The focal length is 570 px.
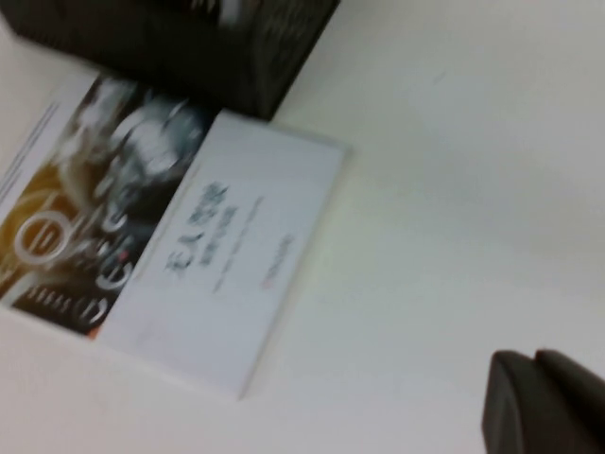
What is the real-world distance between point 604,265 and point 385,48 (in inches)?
9.27

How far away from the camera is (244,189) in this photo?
0.41 m

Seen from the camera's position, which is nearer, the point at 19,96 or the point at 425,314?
the point at 425,314

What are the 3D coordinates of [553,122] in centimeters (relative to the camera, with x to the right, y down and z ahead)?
(19.6, -8.5, 43.4)

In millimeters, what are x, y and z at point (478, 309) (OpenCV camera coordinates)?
(122, 50, 379)

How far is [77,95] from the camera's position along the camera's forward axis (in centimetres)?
46.2

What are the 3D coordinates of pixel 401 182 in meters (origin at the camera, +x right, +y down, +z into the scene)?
(0.079, -0.039, 0.420)

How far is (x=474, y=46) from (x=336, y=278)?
23.0 centimetres

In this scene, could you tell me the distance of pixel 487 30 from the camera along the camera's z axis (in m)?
0.47

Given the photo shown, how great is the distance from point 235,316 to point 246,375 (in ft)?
0.13

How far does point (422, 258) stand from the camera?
1.295ft

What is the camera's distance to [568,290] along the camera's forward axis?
38.1cm

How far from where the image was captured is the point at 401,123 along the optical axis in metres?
0.44

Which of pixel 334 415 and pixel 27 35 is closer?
pixel 334 415

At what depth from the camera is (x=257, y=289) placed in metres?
0.38

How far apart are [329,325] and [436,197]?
0.12 metres

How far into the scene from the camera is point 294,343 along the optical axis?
0.38 metres

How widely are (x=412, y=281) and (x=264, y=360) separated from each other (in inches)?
4.48

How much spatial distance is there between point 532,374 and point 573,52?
43.5 centimetres

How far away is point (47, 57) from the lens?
48.1 centimetres
